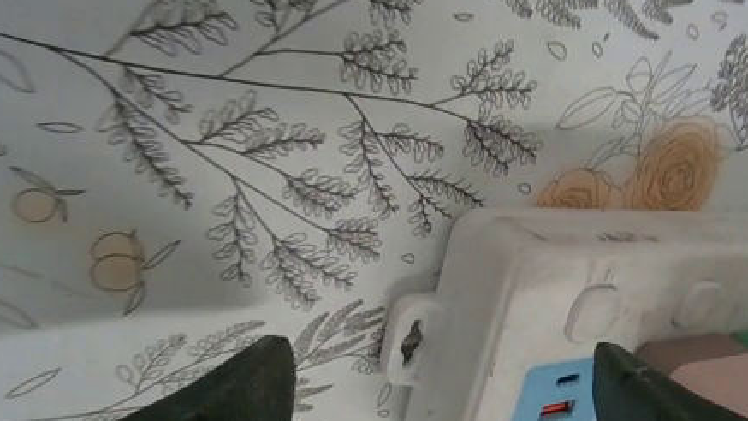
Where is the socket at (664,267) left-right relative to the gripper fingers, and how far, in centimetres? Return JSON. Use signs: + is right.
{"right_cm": 6.0}

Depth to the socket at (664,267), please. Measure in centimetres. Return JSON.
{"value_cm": 18.0}

